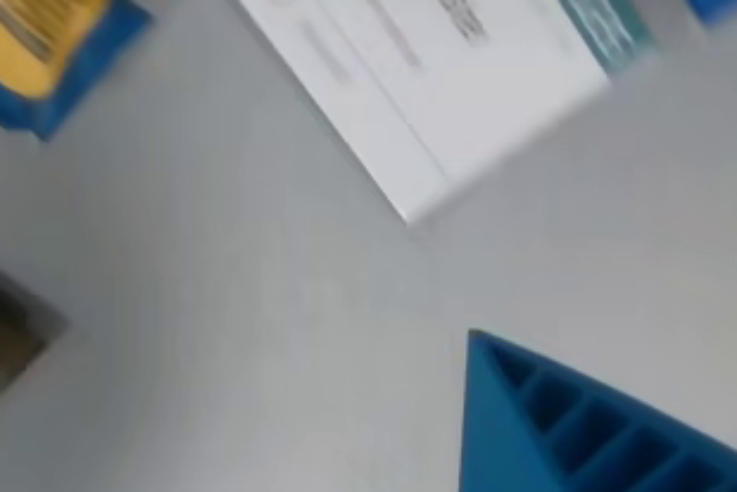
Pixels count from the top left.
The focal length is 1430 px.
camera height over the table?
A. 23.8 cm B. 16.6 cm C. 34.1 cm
C
